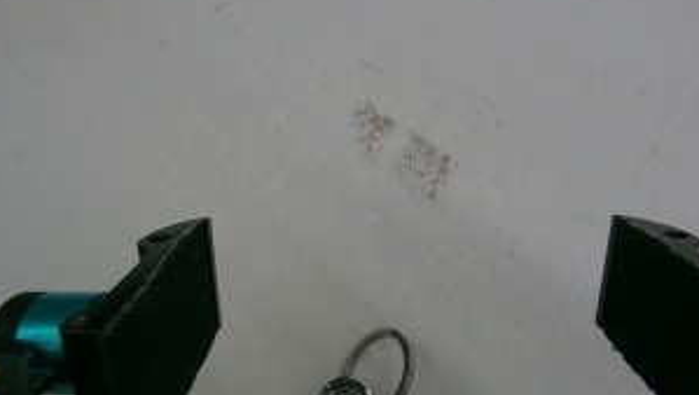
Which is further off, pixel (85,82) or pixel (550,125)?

pixel (85,82)

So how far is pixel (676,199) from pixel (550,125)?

5.4 centimetres

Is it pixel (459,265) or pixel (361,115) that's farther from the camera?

pixel (361,115)

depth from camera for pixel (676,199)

18.7 centimetres

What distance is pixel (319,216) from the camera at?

19.6 centimetres

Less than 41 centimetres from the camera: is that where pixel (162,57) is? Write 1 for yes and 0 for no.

1

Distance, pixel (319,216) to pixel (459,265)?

5.6 centimetres

